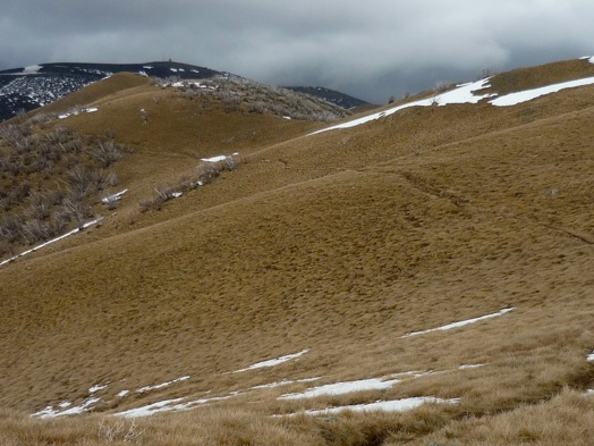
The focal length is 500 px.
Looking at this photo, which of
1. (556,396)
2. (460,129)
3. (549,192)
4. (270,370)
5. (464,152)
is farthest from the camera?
(460,129)

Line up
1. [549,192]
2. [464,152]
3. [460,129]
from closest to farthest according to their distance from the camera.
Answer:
[549,192], [464,152], [460,129]

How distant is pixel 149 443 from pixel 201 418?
2.01 m

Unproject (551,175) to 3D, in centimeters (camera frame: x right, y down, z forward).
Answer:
(1524, -286, 3042)

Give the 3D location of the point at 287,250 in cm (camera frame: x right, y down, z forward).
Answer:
(-61, 163, 3008)

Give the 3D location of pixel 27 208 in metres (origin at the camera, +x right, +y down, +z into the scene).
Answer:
(-31.60, -1.72, 57.95)

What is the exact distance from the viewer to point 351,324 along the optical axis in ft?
69.2

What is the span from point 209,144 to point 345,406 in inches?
2501

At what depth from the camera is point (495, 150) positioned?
3636cm

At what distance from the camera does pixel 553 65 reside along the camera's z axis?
57930 mm

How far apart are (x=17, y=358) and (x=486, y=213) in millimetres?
26331

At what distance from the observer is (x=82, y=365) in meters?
23.2

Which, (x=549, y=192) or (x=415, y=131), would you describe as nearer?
(x=549, y=192)

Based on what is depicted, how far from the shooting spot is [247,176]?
4929 centimetres

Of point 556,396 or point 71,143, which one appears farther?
point 71,143

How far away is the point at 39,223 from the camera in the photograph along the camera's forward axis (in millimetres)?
52091

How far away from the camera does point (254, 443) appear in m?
6.63

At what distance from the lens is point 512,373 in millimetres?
10771

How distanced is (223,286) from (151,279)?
5.42m

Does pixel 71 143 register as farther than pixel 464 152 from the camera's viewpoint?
Yes

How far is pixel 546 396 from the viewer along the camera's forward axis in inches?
377

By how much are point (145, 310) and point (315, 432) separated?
21.9 m

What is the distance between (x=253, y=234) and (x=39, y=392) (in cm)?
1557
